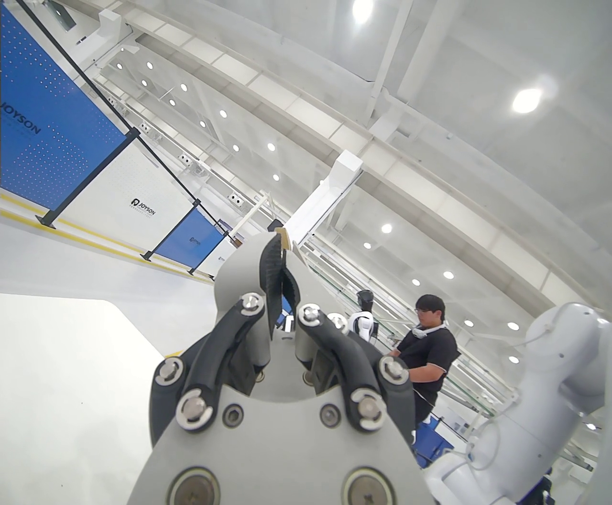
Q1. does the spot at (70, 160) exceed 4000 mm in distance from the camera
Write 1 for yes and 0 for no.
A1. 0

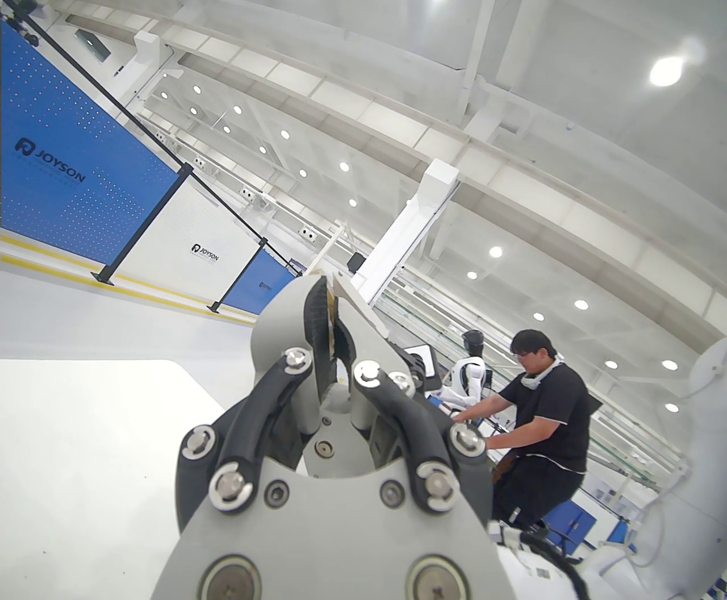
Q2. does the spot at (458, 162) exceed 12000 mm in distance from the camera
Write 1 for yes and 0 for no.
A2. 0

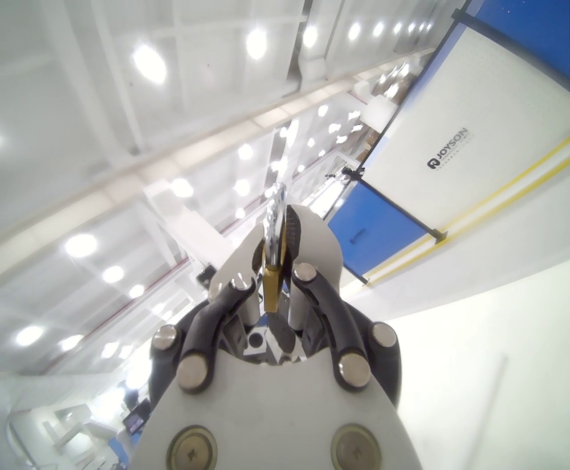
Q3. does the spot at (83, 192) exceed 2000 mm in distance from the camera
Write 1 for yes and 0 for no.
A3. 1

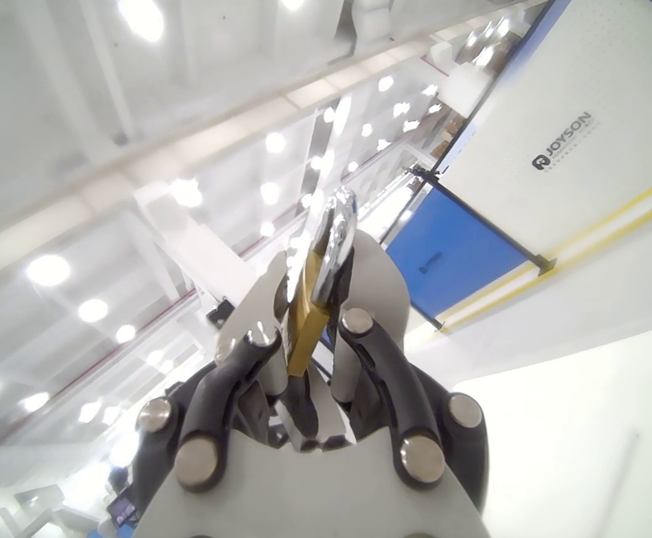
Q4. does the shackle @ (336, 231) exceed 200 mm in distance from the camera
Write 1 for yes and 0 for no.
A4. 0

